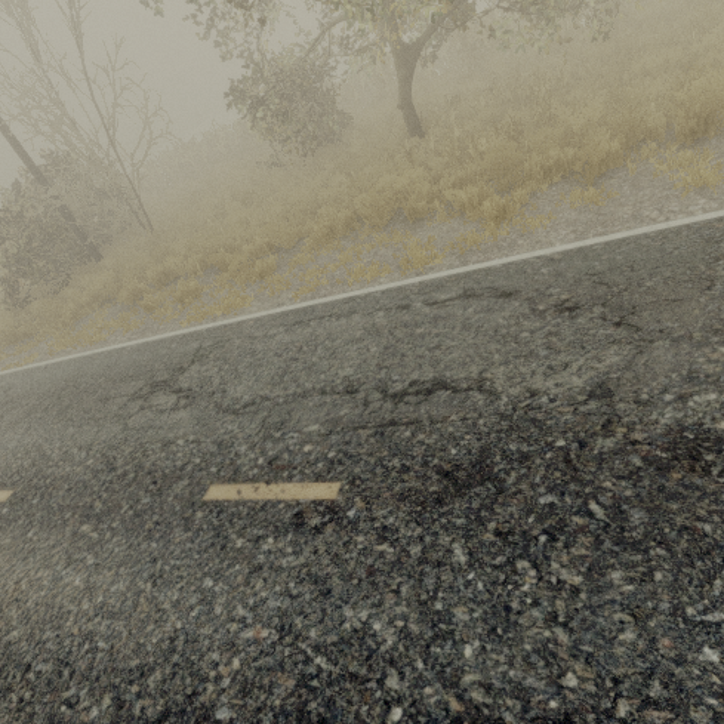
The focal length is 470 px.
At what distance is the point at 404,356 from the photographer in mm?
5232

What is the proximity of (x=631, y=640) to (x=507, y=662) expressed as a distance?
660 millimetres

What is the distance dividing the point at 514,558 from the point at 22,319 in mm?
16300

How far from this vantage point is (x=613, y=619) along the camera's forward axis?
254 centimetres

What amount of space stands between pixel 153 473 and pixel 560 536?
4.30m

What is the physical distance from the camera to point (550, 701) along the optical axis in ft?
7.77

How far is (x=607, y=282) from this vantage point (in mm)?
4931

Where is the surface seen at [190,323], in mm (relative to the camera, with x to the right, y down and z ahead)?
(-3313, -723, 9154)

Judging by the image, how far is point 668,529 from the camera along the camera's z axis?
2792 mm

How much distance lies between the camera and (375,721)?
2.59 metres

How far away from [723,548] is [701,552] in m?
0.11

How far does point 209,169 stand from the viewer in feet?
71.2

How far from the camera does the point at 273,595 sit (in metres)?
3.47

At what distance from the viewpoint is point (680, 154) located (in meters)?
6.54

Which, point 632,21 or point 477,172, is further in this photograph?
point 632,21

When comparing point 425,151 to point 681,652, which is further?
point 425,151

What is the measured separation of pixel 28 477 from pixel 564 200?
27.8 feet

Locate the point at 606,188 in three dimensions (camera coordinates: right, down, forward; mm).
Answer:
(3498, -2465, 6951)

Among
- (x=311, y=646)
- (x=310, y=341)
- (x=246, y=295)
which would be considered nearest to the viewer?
(x=311, y=646)

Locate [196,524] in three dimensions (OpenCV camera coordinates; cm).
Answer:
(-156, 154, 437)

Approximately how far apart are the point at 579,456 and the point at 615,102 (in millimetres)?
8687

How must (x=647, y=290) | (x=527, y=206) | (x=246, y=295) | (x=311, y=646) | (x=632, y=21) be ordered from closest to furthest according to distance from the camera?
1. (x=311, y=646)
2. (x=647, y=290)
3. (x=527, y=206)
4. (x=246, y=295)
5. (x=632, y=21)

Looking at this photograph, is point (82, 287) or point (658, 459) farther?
point (82, 287)
